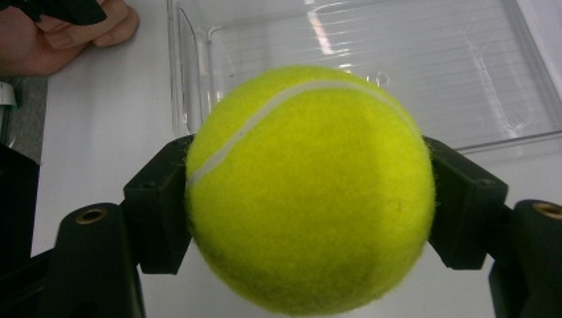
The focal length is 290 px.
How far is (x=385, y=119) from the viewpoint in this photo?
0.238 ft

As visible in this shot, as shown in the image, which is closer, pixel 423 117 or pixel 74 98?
pixel 423 117

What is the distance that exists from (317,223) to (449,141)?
18.5cm

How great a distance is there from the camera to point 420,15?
0.772 feet

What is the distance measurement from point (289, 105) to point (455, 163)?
0.160 ft

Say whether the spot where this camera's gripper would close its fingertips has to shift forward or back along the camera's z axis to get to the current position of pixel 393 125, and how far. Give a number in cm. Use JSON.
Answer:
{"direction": "back", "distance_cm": 3.9}

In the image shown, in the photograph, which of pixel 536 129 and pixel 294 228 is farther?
pixel 536 129

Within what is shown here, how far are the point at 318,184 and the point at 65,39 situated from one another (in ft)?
0.793

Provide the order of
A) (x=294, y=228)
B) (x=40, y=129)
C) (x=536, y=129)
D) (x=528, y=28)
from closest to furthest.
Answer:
(x=294, y=228) → (x=536, y=129) → (x=528, y=28) → (x=40, y=129)

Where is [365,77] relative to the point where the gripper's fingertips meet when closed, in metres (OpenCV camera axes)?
(0.057, -0.070, 0.112)

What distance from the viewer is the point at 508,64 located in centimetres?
21.8

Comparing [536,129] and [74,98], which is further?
[74,98]

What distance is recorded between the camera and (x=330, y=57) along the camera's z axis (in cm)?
23.2

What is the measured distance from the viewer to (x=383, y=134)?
0.070 m

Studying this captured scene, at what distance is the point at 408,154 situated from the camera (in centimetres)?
7.2

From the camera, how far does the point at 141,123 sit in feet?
0.752

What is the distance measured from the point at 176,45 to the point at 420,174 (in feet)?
0.772

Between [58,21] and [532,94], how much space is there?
1.119ft

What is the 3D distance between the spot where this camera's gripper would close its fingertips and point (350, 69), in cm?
14.6

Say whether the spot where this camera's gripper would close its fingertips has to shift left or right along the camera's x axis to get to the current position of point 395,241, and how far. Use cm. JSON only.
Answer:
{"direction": "right", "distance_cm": 1.8}

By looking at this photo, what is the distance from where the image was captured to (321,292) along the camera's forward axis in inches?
2.60

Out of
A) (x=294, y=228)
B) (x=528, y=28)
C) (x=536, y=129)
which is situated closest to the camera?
(x=294, y=228)

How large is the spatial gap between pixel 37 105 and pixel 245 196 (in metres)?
1.229

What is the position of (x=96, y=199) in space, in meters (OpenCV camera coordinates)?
(-0.139, 0.031, 0.215)

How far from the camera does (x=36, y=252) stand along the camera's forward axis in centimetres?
20.9

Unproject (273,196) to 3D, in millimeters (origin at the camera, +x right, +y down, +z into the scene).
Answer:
(-2, 9, 65)

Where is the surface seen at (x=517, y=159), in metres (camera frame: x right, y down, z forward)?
(0.166, 0.001, 0.200)
